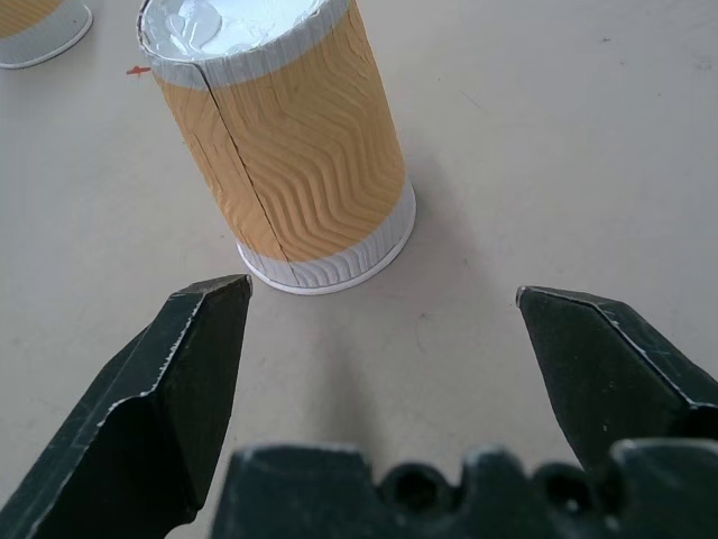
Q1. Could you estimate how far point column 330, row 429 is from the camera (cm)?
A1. 13.4 centimeters

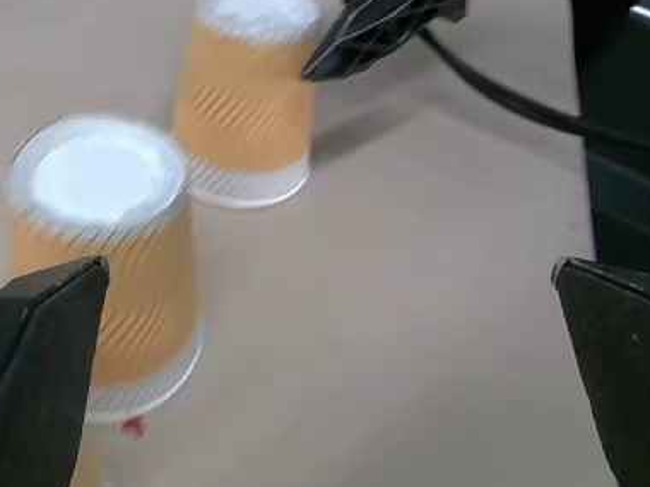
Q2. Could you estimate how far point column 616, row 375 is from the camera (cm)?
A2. 8.9 centimeters

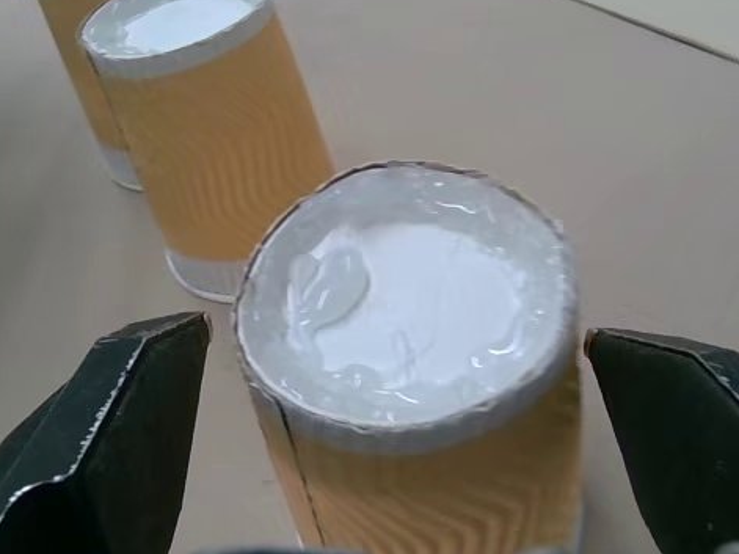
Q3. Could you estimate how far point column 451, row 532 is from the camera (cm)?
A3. 9.5 centimeters

